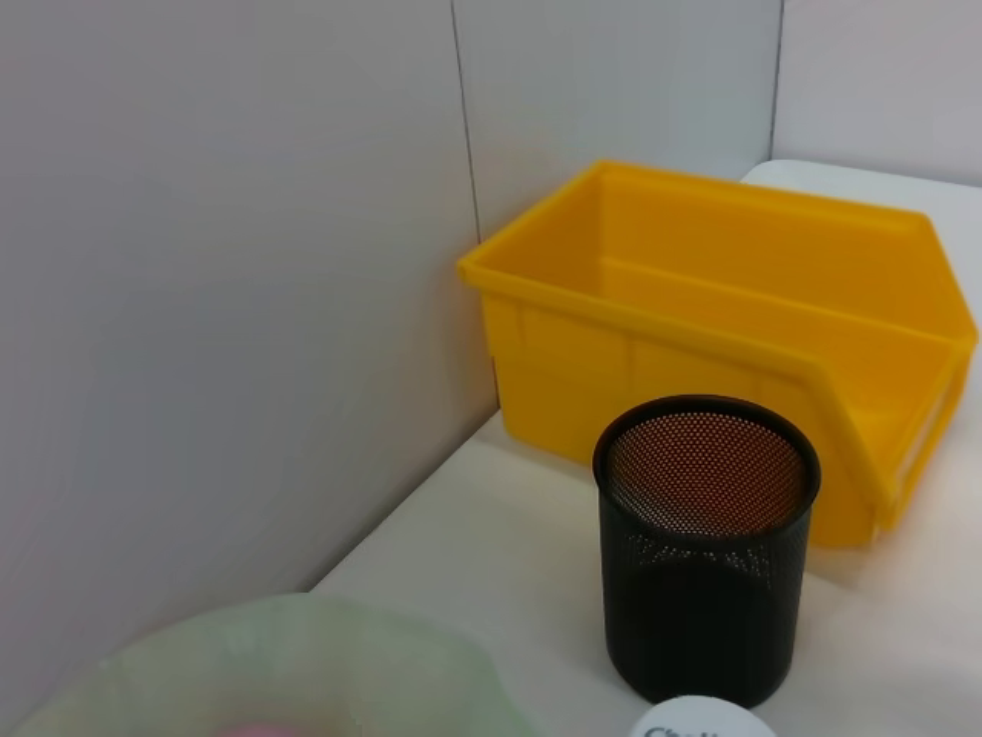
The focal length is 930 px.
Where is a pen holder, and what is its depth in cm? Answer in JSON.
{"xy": [706, 545], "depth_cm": 32.1}
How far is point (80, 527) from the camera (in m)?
0.347
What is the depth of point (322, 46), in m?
0.377
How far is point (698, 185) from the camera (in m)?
0.507
